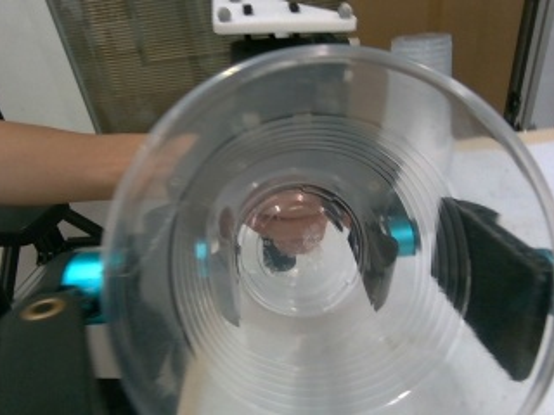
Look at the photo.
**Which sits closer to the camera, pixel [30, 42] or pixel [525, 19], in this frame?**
Pixel [525, 19]

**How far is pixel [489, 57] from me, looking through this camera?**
1.68 meters

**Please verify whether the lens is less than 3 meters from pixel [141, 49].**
Yes

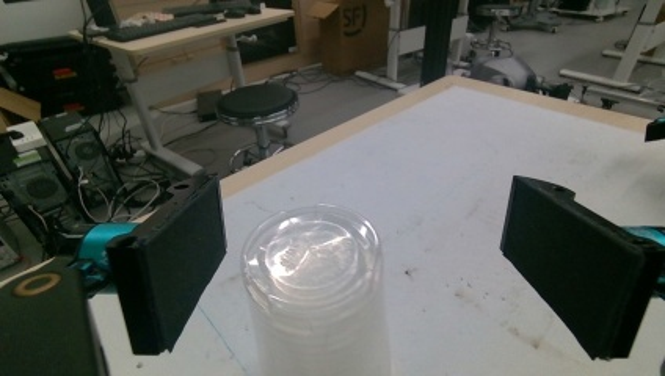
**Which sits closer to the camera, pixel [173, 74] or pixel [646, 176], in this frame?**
Pixel [646, 176]

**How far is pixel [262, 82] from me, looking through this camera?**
2.69 meters

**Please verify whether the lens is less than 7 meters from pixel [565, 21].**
Yes

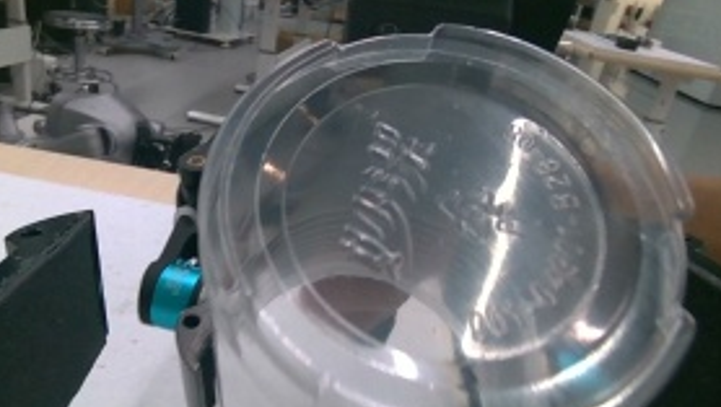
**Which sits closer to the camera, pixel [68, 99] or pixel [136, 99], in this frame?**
Pixel [68, 99]

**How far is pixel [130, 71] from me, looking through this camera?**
3.40 meters

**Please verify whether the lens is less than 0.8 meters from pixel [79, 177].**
Yes

